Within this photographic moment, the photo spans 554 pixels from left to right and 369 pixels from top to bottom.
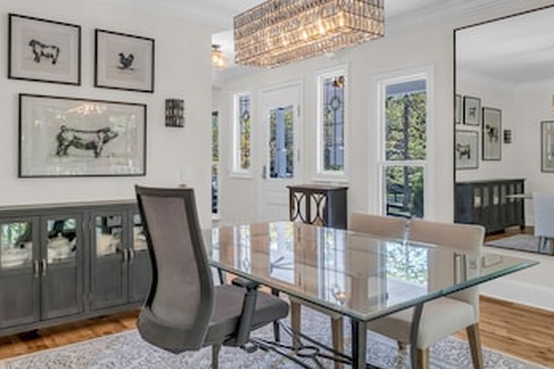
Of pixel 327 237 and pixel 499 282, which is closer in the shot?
pixel 327 237

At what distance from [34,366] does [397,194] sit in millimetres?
3304

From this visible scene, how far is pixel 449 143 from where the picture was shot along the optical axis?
4.20m

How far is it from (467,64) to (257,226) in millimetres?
2346

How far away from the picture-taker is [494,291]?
13.2 feet

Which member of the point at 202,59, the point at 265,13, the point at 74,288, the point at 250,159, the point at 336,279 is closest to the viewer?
the point at 336,279

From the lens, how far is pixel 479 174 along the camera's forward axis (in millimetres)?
4051

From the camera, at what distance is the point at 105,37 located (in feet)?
12.7

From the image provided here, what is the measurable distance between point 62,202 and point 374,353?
248cm

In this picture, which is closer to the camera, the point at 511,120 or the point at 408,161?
the point at 511,120

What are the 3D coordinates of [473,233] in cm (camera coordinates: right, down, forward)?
(106, 26, 247)

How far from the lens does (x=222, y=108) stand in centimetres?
729

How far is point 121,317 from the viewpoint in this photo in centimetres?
389

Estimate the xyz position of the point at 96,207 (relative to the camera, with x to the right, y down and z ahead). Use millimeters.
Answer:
(-1273, 157, 3594)

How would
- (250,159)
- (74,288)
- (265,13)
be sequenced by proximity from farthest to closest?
(250,159) → (74,288) → (265,13)

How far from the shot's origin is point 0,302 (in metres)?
3.30

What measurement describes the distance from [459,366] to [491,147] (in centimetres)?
204

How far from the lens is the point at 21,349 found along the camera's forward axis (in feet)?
10.9

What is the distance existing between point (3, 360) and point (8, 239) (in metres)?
0.74

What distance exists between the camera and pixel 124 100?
13.1 feet

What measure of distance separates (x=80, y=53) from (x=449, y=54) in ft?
10.1

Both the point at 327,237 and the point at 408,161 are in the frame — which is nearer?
the point at 327,237

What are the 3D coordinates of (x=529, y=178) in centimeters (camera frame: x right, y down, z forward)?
(207, -5, 371)
